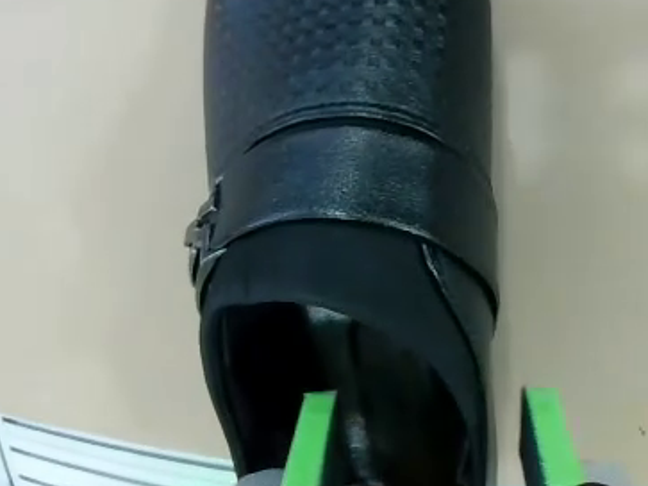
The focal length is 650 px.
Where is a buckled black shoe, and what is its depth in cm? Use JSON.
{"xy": [341, 238], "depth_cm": 12.0}
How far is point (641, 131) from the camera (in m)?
0.200
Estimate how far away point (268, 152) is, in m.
0.131
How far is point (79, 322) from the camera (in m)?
0.255
